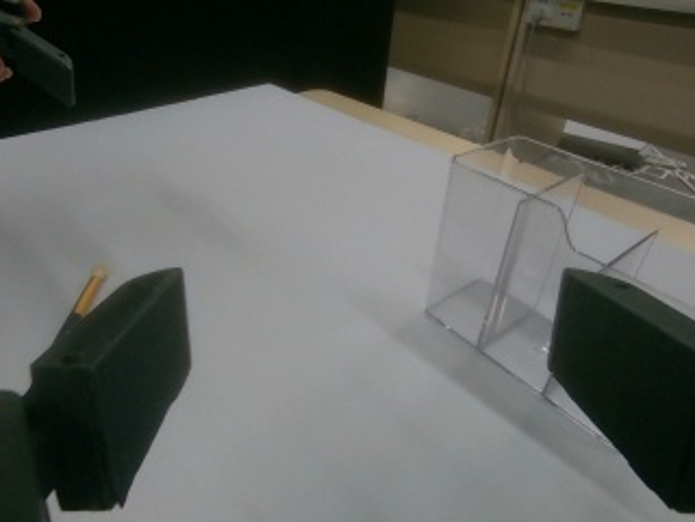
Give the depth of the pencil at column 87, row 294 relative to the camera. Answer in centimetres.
28.5 centimetres

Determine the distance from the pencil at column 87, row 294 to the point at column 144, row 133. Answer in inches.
10.7 inches

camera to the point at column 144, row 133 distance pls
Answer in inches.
19.6 inches

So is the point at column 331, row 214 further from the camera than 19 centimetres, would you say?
Yes

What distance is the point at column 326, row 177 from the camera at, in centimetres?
43.9 centimetres

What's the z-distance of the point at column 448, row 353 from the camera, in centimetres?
26.8 centimetres

